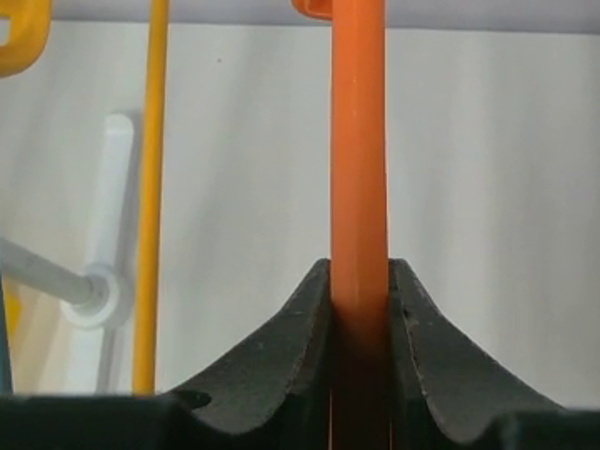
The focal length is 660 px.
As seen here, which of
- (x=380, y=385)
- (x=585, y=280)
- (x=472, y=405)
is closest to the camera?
(x=472, y=405)

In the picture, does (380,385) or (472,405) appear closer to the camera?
(472,405)

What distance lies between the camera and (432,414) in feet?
0.21

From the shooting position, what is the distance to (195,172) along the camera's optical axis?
65.6 cm

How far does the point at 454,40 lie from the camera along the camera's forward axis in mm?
644

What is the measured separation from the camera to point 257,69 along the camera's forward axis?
2.225ft

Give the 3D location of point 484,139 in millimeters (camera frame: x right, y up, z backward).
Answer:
(176, 82, -607)

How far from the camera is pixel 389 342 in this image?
115 mm

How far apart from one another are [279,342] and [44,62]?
71.9cm

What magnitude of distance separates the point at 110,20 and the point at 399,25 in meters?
0.32

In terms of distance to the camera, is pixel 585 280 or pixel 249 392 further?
pixel 585 280

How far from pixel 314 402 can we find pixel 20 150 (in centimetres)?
69.2

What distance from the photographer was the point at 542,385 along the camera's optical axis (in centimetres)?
53.3

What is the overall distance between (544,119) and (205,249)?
345 mm

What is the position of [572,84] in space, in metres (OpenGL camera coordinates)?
(0.266, 0.137, -0.606)

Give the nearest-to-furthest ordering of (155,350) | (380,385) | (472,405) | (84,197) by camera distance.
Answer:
(472,405) < (380,385) < (155,350) < (84,197)

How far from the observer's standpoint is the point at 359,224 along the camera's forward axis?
11.9cm

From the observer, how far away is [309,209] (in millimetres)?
621

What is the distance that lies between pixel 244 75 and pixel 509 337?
0.37 metres

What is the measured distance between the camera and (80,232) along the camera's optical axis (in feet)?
2.17

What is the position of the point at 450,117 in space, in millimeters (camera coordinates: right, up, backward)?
(147, 105, -620)

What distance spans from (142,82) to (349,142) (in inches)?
24.32
